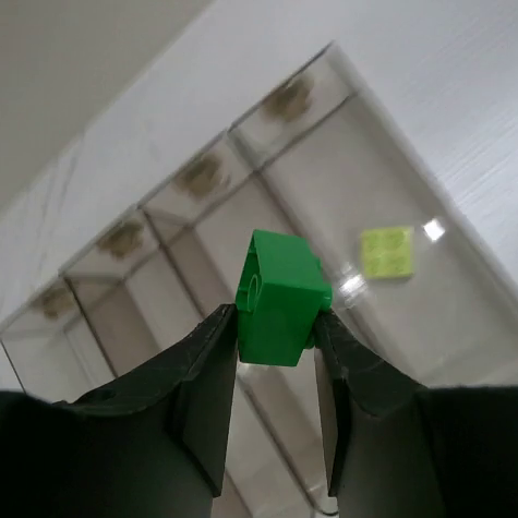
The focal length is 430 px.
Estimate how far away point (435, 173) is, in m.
0.287
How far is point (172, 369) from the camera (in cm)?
9.0
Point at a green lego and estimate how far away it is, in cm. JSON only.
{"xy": [284, 289], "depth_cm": 11.8}
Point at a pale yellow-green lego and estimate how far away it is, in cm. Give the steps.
Pixel: (386, 248)
Edges: (361, 252), (412, 252)
Apparent span = 412 - 361 = 51 px
Real span: about 3.2 cm
Distance = focal length * real span / apparent span = 430 * 3.2 / 51 = 27.0 cm
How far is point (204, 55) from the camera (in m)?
0.347
